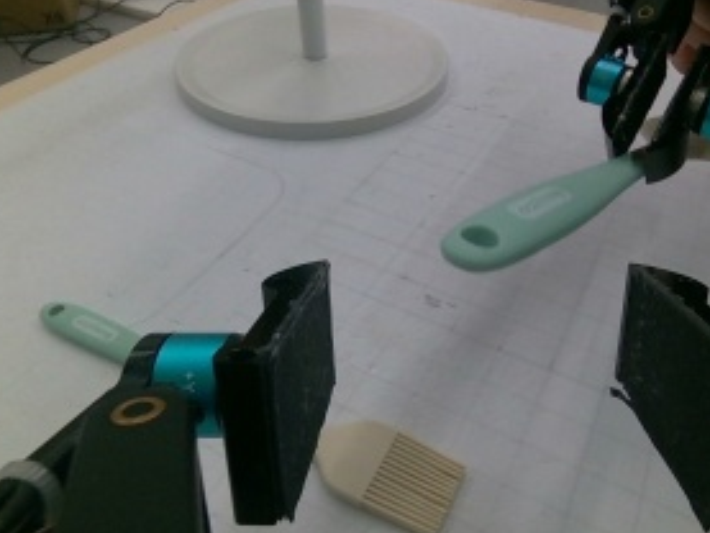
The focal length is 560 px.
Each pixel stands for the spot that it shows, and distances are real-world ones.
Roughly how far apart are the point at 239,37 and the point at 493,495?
1.329 ft

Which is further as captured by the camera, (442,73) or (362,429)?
(442,73)

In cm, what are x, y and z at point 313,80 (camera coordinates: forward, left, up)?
(41.2, 2.8, 13.5)

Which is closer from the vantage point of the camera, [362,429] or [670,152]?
[670,152]

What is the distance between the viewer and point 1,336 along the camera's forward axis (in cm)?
26.9

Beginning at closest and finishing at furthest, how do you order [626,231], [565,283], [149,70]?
[565,283] → [626,231] → [149,70]

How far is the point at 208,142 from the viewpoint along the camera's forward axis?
0.38 metres

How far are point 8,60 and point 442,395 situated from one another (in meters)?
2.04

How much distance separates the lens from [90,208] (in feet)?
1.09

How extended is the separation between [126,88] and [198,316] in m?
0.24

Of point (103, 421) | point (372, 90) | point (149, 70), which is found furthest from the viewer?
point (149, 70)

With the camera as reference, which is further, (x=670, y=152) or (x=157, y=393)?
(x=670, y=152)

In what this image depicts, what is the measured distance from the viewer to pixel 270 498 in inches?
3.00

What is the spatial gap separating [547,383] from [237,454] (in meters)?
0.19

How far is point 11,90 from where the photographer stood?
17.17 inches

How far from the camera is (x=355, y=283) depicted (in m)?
0.28

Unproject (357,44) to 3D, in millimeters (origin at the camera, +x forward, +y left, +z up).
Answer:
(452, -3, 178)

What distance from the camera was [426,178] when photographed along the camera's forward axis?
1.126ft

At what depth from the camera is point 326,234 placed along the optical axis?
1.014ft

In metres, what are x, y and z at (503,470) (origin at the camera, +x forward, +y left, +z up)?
(0.207, -0.057, -0.078)

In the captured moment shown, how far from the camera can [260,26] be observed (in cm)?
47.9

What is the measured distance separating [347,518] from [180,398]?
0.15 meters

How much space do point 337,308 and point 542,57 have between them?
1.057 ft
